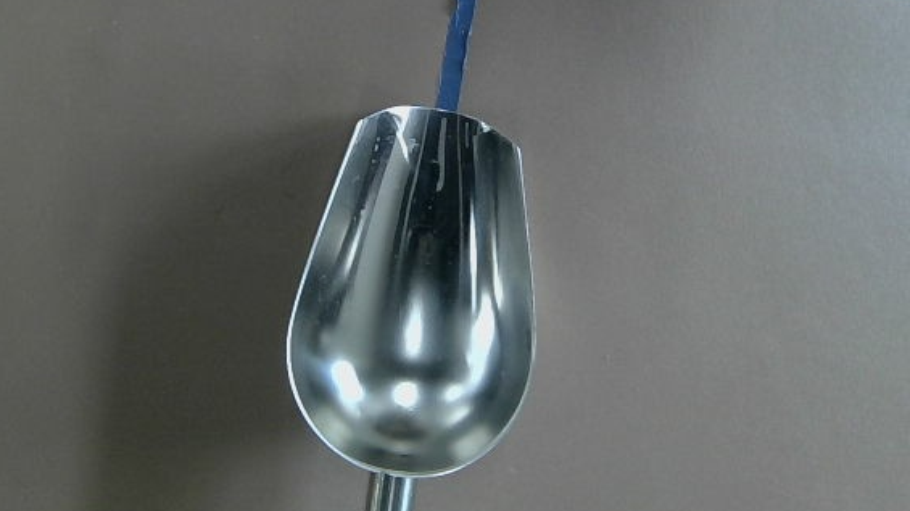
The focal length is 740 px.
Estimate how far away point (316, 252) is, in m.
0.304
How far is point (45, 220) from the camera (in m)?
0.334
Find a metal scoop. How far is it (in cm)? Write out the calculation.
Position in the image: (411, 334)
Edges: (297, 300), (531, 359)
Span in pixels = sqrt((531 - 297)**2 + (359 - 300)**2) = 241 px
Real span ~ 9.8 cm
Distance from the camera = focal length * real span / span in pixels = 740 * 9.8 / 241 = 30.1 cm
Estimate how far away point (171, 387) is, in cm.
33.4
